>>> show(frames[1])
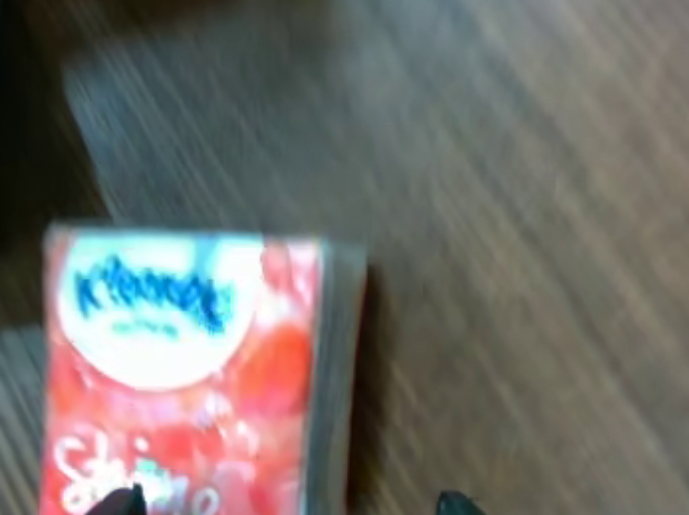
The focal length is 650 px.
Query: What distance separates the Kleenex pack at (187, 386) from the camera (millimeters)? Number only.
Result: 97
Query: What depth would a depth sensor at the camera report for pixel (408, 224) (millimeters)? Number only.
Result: 122
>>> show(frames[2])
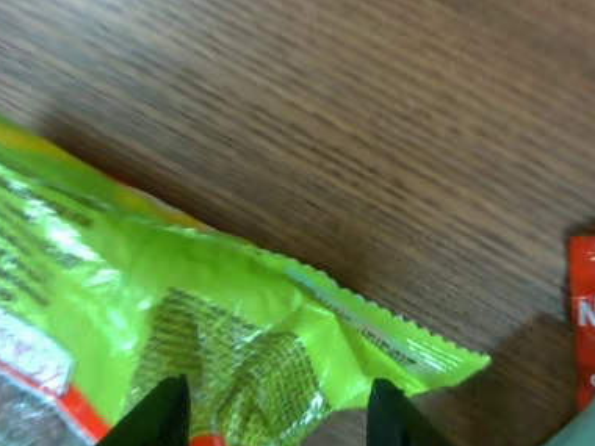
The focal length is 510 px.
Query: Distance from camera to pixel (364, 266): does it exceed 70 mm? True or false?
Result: true
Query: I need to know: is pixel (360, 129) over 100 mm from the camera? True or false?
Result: true
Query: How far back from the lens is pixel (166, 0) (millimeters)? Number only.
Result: 135
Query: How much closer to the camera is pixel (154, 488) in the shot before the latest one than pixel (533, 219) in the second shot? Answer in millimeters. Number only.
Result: 39
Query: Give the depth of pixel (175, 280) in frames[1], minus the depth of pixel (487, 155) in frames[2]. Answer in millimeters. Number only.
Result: -36
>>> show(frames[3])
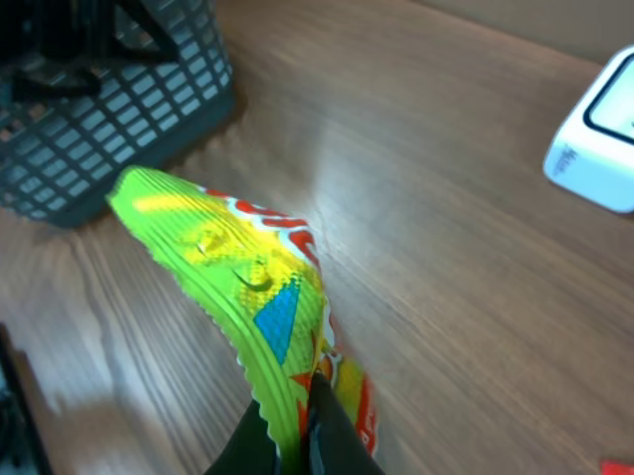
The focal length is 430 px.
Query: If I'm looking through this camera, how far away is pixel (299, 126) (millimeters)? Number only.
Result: 573
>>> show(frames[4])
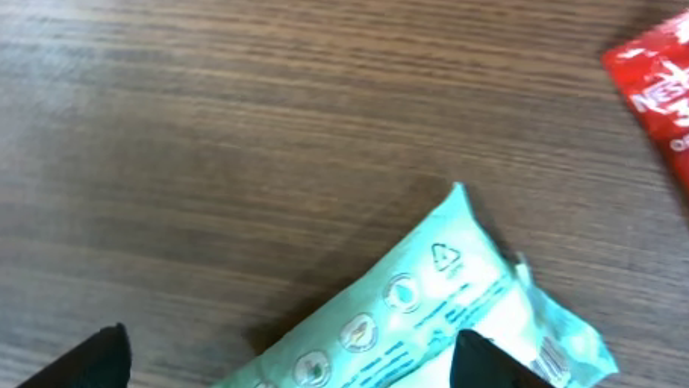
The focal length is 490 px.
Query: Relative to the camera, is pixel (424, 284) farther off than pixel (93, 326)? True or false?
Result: false
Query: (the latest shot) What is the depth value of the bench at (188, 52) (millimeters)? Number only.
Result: 181
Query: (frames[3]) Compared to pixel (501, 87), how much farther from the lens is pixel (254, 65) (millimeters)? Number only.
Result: 140
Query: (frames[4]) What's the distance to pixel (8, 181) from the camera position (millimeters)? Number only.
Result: 186
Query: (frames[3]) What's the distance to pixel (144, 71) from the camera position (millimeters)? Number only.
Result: 488
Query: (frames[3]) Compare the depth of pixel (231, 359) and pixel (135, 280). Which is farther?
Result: pixel (135, 280)
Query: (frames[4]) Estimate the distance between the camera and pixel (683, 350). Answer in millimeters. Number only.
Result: 190
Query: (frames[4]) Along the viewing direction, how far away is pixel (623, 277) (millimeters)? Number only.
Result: 188
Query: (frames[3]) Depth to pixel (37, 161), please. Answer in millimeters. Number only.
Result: 475
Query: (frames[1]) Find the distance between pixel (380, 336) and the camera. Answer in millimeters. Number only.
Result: 122
